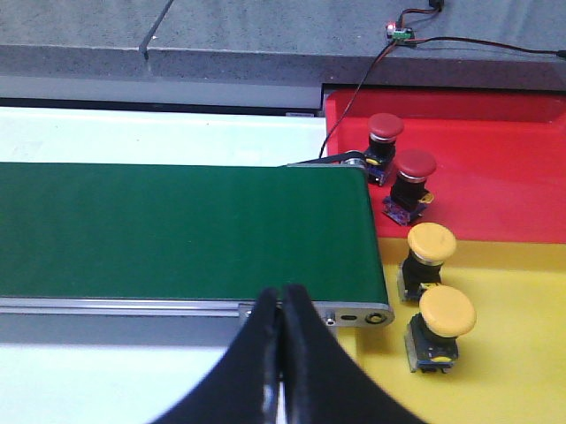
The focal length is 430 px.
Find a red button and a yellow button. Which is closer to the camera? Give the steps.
Red button: pixel (417, 163), depth ≈ 41.0 cm
Yellow button: pixel (447, 309), depth ≈ 30.3 cm
Depths: 30.3 < 41.0
Answer: yellow button
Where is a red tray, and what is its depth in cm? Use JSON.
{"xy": [496, 143], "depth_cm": 55.4}
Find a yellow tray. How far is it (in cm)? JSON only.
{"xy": [508, 375], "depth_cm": 34.8}
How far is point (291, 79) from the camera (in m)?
0.553
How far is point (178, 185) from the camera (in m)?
0.401
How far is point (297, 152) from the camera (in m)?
0.548
